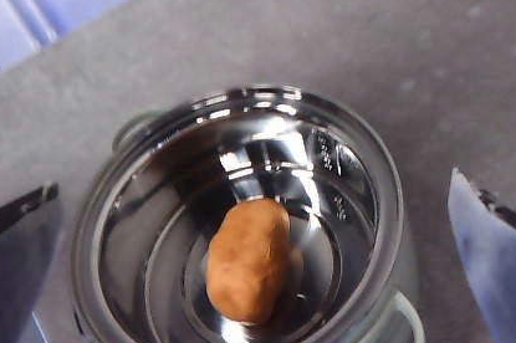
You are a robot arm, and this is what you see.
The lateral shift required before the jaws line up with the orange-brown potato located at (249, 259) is 8 millimeters to the left.
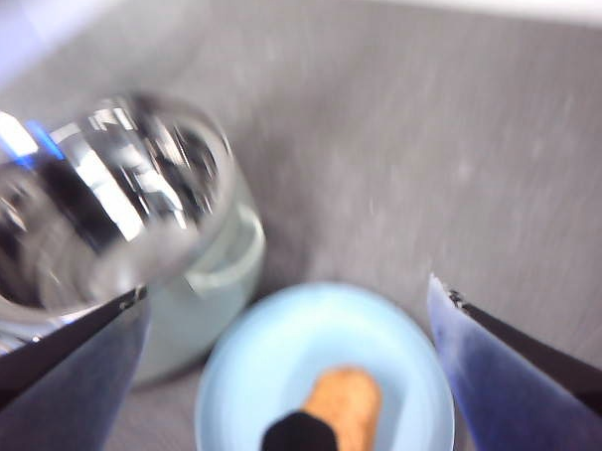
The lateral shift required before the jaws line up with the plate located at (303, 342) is 11 millimeters to the right.
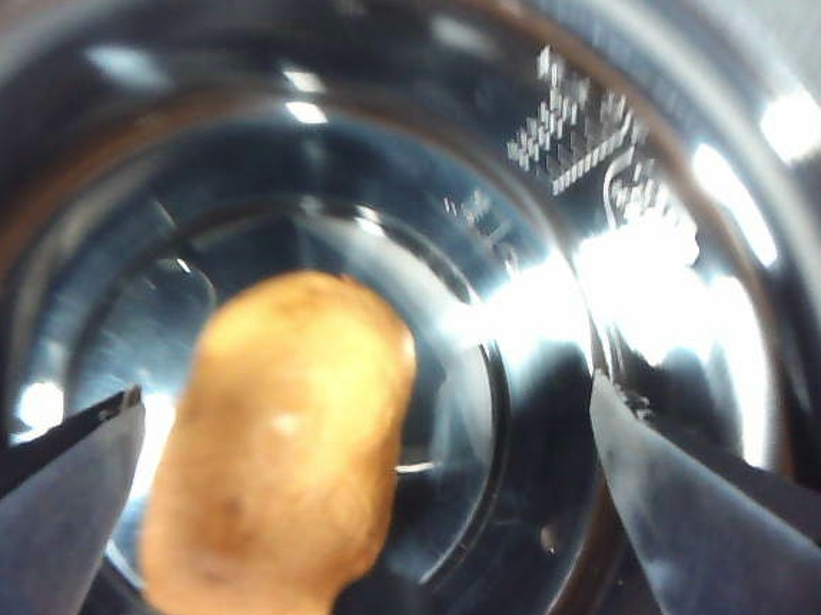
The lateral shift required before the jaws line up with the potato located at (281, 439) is 20 millimeters to the left.
